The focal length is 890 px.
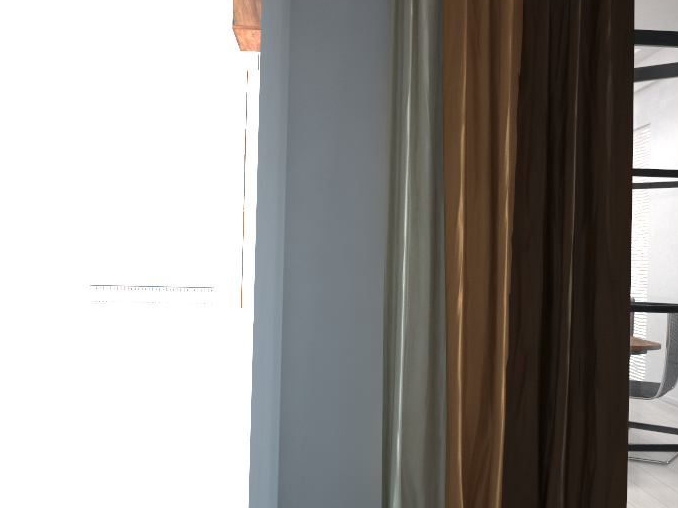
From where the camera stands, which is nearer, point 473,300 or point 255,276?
point 255,276

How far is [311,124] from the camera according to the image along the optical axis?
3.03m

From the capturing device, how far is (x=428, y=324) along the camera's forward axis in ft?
9.72

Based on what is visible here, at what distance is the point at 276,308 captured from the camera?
8.17 feet

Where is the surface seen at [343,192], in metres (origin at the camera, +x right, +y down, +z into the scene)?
(0.02, -0.21, 3.04)

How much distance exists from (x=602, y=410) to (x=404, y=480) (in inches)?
27.4

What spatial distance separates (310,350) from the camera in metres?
3.03

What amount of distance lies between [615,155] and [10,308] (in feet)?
60.5

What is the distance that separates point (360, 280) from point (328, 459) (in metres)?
0.62

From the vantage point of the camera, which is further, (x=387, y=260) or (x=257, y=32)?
(x=257, y=32)

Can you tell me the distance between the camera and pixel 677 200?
10.8 ft

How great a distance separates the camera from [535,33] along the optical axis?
9.74 feet

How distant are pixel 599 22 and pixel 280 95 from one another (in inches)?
47.6

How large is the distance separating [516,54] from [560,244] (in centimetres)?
67

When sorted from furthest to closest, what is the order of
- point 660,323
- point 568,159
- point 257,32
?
point 257,32 > point 660,323 > point 568,159

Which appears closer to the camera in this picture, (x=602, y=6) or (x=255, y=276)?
(x=255, y=276)

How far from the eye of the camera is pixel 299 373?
9.93ft

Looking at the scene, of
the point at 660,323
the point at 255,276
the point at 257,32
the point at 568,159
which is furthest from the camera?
the point at 257,32

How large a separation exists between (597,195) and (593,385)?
0.63m

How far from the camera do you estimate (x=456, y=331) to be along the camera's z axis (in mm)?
2901

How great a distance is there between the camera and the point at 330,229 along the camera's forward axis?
3034 mm

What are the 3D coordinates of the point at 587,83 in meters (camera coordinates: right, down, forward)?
(0.84, -0.58, 2.96)

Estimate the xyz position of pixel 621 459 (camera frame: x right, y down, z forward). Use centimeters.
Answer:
(92, 67, 283)
